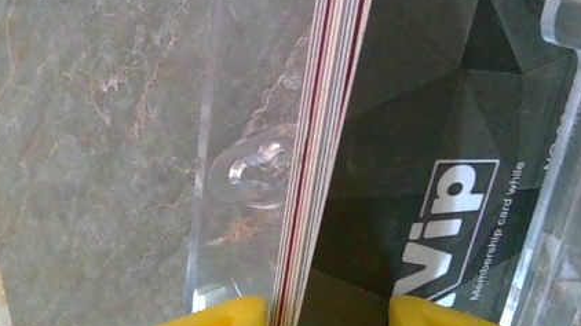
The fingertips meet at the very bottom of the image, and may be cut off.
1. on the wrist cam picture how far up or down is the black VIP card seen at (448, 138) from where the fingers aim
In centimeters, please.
3.2 up
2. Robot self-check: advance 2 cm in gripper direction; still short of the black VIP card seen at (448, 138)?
no
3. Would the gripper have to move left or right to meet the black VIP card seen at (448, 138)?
right
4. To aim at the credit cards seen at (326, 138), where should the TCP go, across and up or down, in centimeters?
0.1 to the left / 3.5 up
